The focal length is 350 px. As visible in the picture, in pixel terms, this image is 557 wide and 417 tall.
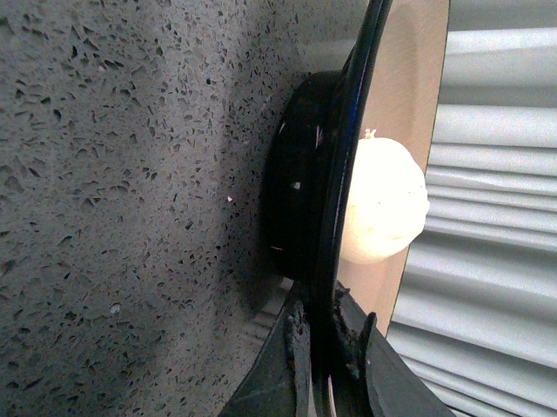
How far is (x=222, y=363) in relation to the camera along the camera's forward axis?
0.462 ft

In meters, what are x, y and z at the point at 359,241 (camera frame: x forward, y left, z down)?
(0.141, -0.033, 0.012)

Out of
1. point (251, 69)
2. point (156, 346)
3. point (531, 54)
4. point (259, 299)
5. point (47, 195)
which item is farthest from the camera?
point (531, 54)

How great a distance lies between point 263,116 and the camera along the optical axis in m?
0.138

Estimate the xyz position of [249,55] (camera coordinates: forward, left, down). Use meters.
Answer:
(0.124, 0.011, -0.057)

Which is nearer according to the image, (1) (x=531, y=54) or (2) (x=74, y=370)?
(2) (x=74, y=370)

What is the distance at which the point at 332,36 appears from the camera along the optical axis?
0.615 feet

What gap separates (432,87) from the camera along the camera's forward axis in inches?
9.01

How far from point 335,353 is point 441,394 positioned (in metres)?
0.689

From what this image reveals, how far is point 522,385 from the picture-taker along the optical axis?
0.560m

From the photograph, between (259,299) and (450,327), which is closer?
(259,299)

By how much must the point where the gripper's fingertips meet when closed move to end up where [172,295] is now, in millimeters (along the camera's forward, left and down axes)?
(8, 41, 4)

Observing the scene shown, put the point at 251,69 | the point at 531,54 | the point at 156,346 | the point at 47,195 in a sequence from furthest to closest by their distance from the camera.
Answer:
the point at 531,54 → the point at 251,69 → the point at 156,346 → the point at 47,195

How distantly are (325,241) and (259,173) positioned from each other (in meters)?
0.070

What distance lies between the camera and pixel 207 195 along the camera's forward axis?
11.6 cm

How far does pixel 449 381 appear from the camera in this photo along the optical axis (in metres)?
0.615

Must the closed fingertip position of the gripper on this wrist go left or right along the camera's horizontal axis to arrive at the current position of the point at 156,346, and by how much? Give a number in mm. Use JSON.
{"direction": "left", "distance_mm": 45}

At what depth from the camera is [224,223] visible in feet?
0.417

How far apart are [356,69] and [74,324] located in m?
0.086

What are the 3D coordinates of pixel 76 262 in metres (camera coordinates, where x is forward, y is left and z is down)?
(0.078, 0.046, 0.011)

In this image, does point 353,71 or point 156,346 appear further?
point 156,346

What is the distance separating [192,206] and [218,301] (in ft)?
0.137

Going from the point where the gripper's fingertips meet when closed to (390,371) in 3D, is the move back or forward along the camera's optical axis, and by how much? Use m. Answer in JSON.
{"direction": "back", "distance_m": 0.036}

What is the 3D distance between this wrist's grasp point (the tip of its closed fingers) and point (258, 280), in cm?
5.9

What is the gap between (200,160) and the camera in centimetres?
11.0

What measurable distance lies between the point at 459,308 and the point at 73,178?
670 millimetres

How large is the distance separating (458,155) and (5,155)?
1.984 ft
